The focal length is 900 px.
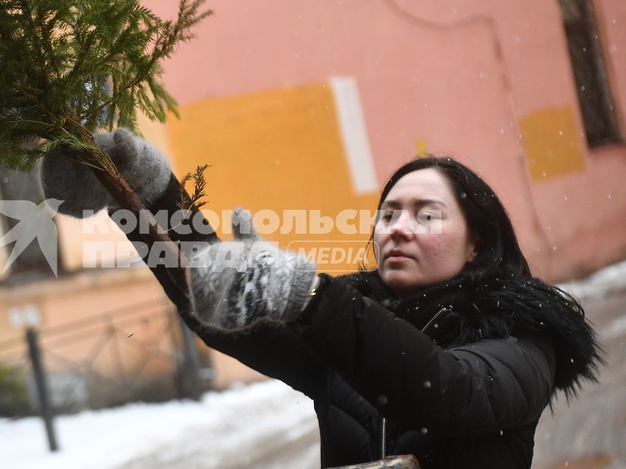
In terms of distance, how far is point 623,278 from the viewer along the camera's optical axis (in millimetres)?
10061

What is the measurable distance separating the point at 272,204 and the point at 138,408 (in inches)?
94.6

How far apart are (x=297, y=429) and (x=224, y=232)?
1957 millimetres

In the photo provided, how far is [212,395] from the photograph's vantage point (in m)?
8.48

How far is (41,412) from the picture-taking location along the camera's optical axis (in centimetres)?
749

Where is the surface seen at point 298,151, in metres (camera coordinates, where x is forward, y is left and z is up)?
(8.89, 0.15, 0.81)

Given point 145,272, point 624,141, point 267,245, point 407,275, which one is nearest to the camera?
point 267,245

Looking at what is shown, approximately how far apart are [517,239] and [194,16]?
1.30 metres

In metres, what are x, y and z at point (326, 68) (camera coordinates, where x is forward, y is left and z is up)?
(9.17, -0.13, 1.68)

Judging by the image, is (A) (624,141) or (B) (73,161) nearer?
(B) (73,161)

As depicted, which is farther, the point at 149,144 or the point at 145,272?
the point at 145,272

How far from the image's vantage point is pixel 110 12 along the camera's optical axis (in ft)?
6.56

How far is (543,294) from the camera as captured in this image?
74.9 inches

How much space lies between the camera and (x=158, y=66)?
2.16 meters

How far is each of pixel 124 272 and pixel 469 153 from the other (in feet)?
12.7

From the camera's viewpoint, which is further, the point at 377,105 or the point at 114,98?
the point at 377,105

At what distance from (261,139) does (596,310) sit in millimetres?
3603

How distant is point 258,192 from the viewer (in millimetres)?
8594

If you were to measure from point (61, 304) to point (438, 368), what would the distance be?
8315 mm

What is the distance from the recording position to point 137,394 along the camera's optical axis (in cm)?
895

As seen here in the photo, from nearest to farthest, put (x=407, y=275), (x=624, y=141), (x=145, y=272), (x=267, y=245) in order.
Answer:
1. (x=267, y=245)
2. (x=407, y=275)
3. (x=145, y=272)
4. (x=624, y=141)

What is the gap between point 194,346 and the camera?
844 centimetres

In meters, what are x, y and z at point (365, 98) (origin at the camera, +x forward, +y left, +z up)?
(9.30, -0.52, 1.39)
